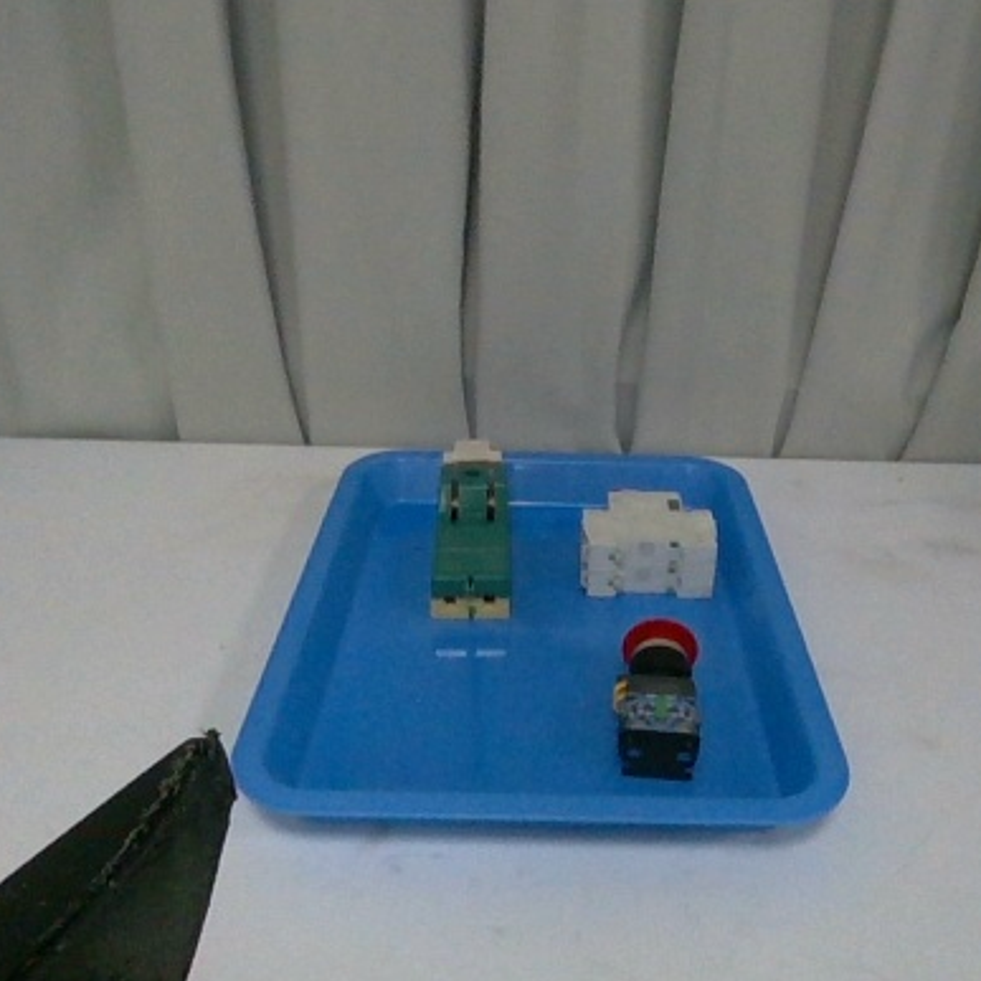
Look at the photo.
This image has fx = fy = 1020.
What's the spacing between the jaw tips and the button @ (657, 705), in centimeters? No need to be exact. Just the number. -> 37
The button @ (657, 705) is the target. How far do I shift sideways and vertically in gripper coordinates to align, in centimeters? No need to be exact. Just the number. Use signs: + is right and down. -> (5, 23)
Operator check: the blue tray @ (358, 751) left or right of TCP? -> left
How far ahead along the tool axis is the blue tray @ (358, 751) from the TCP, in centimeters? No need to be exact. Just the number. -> 29
